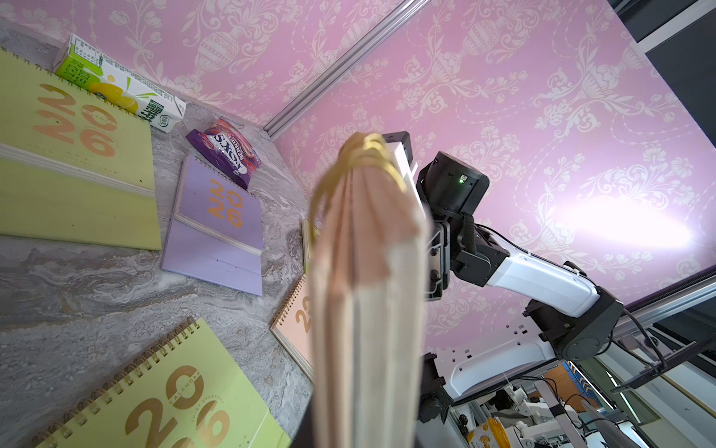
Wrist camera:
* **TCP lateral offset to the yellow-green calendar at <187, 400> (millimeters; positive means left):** 163
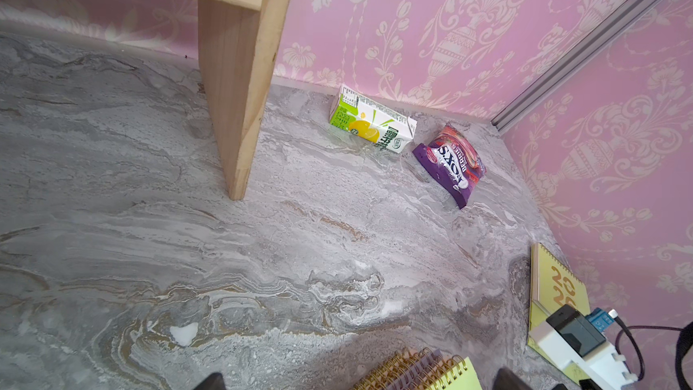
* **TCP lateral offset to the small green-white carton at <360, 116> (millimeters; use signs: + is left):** 1
